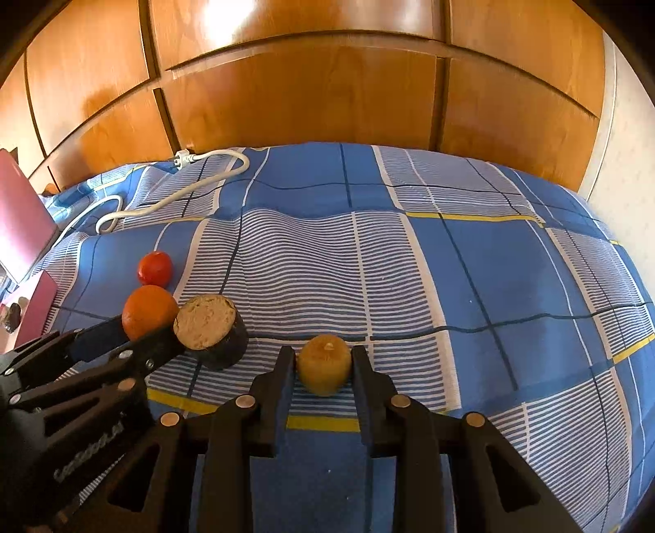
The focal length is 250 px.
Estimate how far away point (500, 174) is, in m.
0.244
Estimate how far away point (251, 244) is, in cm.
17.7
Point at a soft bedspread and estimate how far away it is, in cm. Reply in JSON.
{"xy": [481, 285], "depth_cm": 14.3}
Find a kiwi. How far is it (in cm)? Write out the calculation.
Location: (324, 361)
Opposite edges: (304, 385), (345, 343)
Apparent size = sqrt((345 - 304)^2 + (385 - 343)^2) = 59 px
Actual size: about 2.7 cm
Depth = focal length * actual size / apparent size = 250 * 2.7 / 59 = 11.4 cm
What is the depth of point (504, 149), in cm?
27.5
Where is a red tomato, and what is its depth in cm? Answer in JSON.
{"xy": [155, 267], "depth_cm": 15.0}
